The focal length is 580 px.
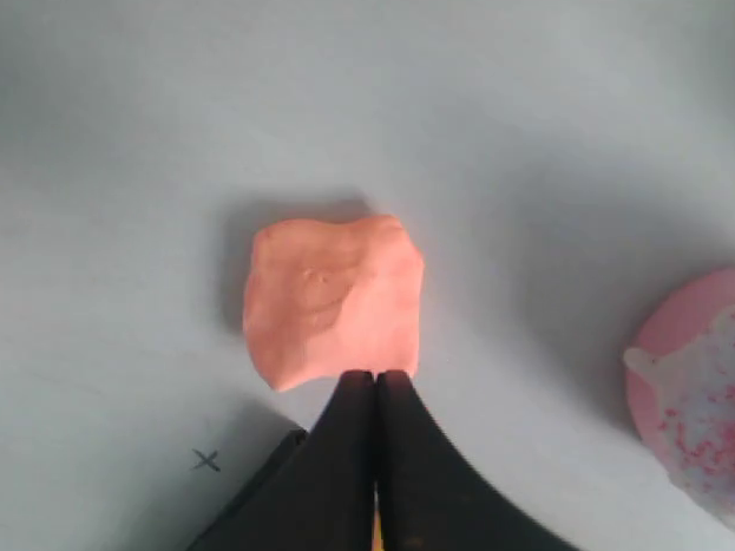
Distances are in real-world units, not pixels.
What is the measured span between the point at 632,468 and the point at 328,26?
0.160 m

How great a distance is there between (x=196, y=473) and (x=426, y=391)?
0.253 ft

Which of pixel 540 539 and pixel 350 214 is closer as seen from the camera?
pixel 540 539

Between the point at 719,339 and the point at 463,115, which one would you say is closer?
the point at 719,339

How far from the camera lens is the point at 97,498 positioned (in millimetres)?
190

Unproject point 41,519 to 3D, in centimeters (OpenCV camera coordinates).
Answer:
(-10.4, 7.8, 19.2)

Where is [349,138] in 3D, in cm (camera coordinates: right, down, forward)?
(-0.5, -3.9, 16.5)

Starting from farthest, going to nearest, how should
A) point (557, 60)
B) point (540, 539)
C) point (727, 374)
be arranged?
point (557, 60), point (727, 374), point (540, 539)

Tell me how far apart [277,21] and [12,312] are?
11.7 cm

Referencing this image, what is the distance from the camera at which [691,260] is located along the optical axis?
0.557ft

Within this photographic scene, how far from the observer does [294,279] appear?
0.519ft

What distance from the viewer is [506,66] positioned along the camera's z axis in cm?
16.1

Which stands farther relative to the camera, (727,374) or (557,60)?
(557,60)

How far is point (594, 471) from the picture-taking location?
0.183 metres

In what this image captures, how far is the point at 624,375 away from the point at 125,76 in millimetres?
169

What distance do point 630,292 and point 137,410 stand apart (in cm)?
15.3

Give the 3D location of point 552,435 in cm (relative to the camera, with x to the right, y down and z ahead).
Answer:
(5.7, 4.9, 18.1)

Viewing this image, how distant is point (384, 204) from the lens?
16.9 centimetres

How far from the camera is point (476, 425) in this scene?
7.13 inches

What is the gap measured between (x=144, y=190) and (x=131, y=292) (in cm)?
3.1

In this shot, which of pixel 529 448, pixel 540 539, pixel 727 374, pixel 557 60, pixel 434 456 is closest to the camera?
pixel 540 539

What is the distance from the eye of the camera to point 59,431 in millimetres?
185

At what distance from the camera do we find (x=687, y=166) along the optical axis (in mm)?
165
